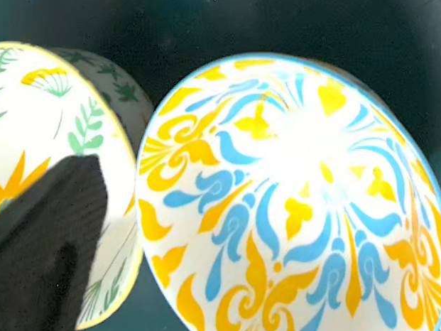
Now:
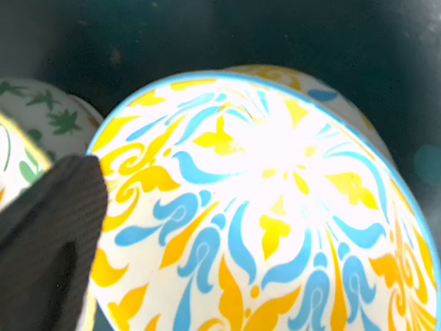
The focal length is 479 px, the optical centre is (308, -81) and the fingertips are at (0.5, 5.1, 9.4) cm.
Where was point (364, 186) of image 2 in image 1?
[383, 179]
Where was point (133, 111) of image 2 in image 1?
[199, 83]
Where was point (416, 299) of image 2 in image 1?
[429, 275]
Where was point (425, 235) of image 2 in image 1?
out of view
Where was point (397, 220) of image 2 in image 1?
[414, 208]
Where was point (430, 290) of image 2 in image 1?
out of view
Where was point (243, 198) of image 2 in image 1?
[273, 180]
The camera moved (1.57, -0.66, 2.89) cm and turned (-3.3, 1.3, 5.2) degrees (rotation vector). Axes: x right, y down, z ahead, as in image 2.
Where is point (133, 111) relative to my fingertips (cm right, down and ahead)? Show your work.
In image 1: (199, 83)
Lens distortion: small
With the camera's turn undone = (199, 83) rotated by (3.3, -1.3, -5.2) degrees = (204, 63)
Shift in x = 204 − 133 = 71 px
Pixels from centre = 204 − 308 = -104 px
Depth = (focal length × move right − pixels from centre × move ahead) ÷ shift = (479 × 1.57 − (-104) × 2.89) ÷ 71 = (752.03 − (-300.56)) ÷ 71 = 1052.59 ÷ 71 = 14.8 cm
Right of the camera ≈ -5.4 cm
Down from the camera ≈ 5.5 cm
From the fingertips = (right, down, depth) − fingertips = (-5.4, 5.5, 14.8) − (0.5, 5.1, 9.4) = (-5.9, 0.4, 5.4) cm
Between the fingers? no
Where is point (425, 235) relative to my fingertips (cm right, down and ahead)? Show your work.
In image 1: out of view, so can't triangulate
Estimated depth ≈ 12.3 cm
Right of the camera ≈ 3.0 cm
Down from the camera ≈ 7.6 cm
From the fingertips = (right, down, depth) − fingertips = (3.0, 7.6, 12.3) − (0.5, 5.1, 9.4) = (2.5, 2.5, 2.9) cm
Between the fingers? no
